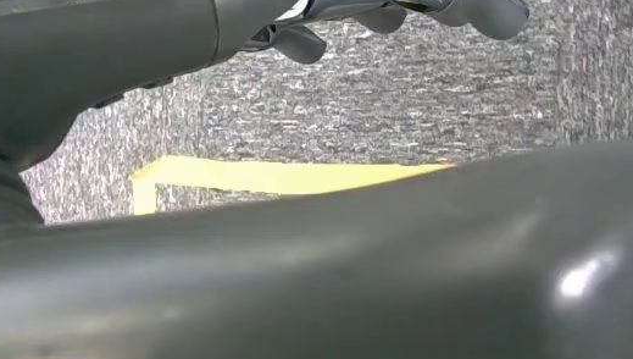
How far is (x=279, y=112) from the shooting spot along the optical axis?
680mm

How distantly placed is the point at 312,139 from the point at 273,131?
5.4cm

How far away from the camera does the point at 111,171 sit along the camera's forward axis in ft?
2.521

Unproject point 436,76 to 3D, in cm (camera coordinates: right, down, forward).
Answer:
(14.3, -12.3, 61.0)

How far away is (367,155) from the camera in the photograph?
64.4 cm

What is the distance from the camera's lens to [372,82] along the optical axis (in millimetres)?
637

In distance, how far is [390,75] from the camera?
24.74 inches

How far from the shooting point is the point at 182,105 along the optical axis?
0.727m

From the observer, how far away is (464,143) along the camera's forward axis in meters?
0.602

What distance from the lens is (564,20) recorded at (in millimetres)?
556

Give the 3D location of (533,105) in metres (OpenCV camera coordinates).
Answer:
(0.249, -0.084, 0.573)

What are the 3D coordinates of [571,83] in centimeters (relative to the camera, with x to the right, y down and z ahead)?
(28.8, -10.8, 55.7)

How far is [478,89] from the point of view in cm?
59.3
